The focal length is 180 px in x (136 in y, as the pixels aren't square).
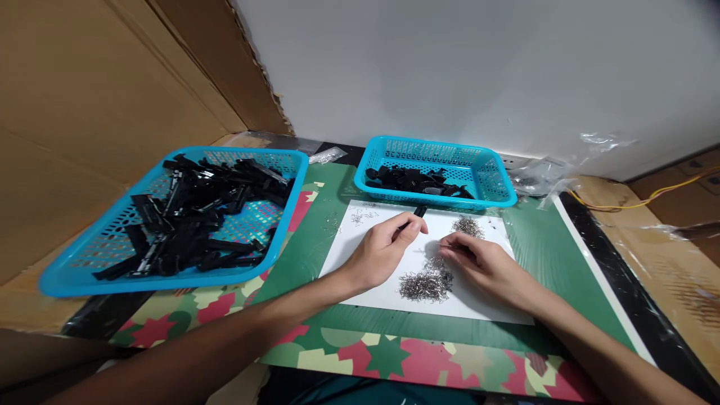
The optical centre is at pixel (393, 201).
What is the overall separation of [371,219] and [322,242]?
0.301 ft

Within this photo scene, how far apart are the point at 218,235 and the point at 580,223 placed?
2.155 feet

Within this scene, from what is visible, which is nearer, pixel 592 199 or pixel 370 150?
pixel 370 150

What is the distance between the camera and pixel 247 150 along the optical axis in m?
0.321

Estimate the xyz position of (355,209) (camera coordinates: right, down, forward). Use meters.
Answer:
(-0.069, 0.020, 0.329)

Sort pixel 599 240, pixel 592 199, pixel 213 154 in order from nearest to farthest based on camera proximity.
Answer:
pixel 213 154, pixel 599 240, pixel 592 199

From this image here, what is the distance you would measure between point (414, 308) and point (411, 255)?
0.288ft

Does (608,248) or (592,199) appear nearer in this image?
(608,248)

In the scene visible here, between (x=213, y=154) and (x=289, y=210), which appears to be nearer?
(x=289, y=210)

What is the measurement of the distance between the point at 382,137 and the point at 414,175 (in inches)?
5.69

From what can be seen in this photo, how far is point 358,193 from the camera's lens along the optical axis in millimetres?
358

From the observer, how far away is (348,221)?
0.312 metres

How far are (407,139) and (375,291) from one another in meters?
0.381

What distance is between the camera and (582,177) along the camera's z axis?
45.2cm

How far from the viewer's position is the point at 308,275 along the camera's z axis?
0.817 feet

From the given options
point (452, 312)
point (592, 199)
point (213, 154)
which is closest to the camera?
point (452, 312)

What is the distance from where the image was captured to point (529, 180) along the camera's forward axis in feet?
1.270

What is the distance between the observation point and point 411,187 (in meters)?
0.317

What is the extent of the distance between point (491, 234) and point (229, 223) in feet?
1.451

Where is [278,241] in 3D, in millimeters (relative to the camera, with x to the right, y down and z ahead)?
(-139, 64, 217)

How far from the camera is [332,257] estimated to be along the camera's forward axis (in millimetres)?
268

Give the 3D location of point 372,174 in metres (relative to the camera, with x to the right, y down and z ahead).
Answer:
(-0.038, -0.064, 0.321)

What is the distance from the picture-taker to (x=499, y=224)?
34.3 cm
